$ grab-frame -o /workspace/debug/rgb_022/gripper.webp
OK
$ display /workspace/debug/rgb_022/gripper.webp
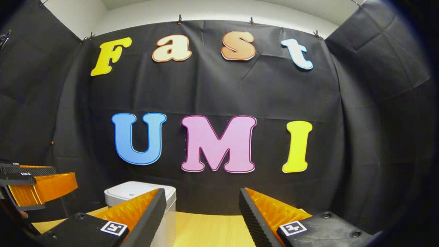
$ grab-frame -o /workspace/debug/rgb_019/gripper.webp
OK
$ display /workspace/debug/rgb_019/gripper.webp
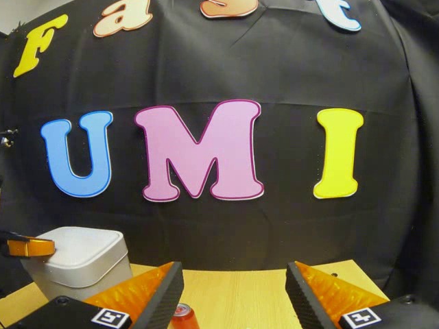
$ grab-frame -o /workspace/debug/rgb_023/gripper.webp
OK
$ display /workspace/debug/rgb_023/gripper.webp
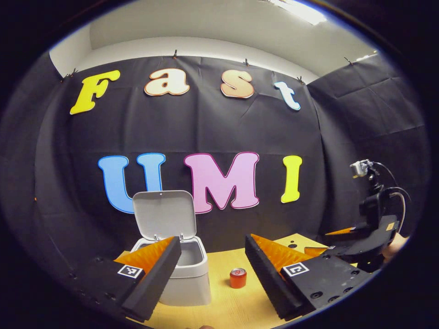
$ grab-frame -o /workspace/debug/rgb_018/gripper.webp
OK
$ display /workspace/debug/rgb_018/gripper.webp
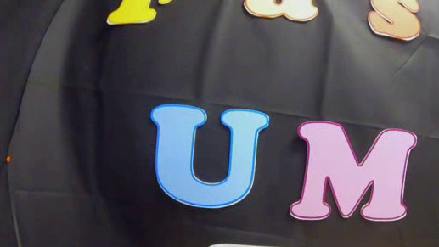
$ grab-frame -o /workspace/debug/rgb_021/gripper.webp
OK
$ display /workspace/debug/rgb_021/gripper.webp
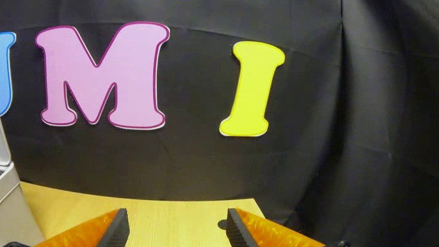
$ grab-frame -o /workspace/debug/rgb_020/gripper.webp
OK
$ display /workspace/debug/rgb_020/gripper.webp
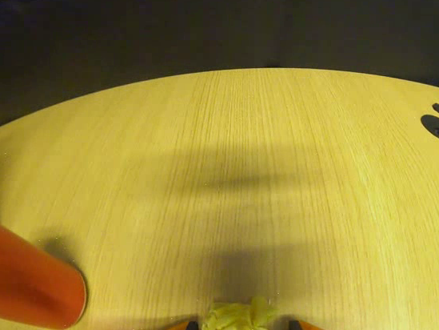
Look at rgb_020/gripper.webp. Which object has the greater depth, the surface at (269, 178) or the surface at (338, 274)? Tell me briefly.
That would be the surface at (269, 178).
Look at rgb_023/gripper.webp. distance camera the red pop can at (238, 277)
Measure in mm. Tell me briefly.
Its depth is about 370 mm.
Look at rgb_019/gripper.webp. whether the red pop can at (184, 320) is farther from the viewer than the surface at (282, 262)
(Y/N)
N.
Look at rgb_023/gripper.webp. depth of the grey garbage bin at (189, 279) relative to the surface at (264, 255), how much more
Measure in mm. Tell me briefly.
That's about 142 mm.
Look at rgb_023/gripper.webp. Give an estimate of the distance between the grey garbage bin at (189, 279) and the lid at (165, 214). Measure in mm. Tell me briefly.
About 244 mm, straight-line.
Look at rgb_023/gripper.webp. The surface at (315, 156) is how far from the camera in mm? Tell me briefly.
The depth is 816 mm.
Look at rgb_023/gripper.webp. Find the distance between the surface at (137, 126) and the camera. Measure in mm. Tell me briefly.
581 mm.
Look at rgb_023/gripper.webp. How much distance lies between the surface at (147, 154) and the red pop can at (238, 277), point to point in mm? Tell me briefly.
My estimate is 678 mm.
